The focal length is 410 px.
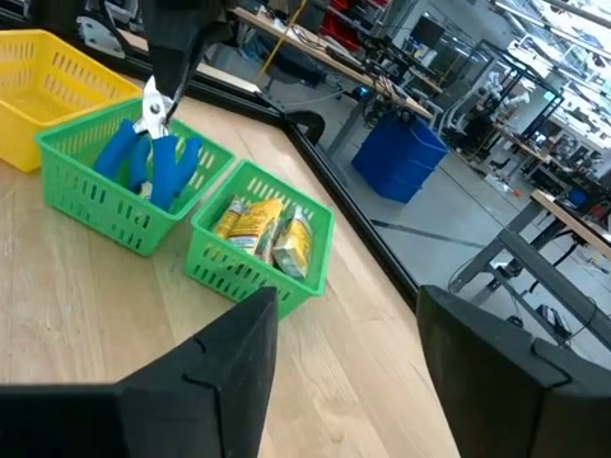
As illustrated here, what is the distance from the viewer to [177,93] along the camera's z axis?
0.31 meters

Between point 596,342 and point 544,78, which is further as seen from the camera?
point 544,78

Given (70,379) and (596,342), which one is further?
(596,342)

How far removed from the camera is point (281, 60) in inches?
116.02

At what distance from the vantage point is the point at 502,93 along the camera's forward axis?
4569 mm

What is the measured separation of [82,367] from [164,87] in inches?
7.79

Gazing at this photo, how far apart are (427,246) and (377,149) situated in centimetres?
91.5

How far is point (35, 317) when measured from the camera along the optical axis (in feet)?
0.81

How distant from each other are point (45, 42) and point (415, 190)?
11.231 feet

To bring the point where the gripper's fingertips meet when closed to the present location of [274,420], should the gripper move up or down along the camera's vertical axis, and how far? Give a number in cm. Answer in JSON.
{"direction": "down", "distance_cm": 11.0}

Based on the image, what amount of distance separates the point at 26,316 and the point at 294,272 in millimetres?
192

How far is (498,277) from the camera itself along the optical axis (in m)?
2.79

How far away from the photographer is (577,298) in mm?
2244

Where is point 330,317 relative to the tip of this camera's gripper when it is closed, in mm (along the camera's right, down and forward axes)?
(13, 66, 291)

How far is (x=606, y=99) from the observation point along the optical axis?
3971 millimetres

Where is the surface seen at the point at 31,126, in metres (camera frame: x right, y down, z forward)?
(-0.199, -0.074, 0.299)

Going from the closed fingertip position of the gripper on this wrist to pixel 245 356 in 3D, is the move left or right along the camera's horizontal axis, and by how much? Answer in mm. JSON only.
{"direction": "left", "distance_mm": 22}

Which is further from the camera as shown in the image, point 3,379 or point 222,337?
point 3,379

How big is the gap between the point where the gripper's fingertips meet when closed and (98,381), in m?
0.20

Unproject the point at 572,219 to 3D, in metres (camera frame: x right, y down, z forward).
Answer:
(1.499, -0.054, 2.293)

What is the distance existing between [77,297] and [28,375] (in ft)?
0.20

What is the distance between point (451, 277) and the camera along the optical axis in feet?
9.46

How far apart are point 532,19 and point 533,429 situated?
17.440 feet

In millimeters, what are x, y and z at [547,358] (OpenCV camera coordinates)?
(39, 21, 66)

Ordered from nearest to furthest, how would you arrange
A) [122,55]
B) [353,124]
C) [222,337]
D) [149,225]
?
[222,337] → [149,225] → [122,55] → [353,124]

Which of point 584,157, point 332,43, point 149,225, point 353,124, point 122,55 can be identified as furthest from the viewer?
point 584,157

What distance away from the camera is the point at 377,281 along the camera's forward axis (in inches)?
19.84
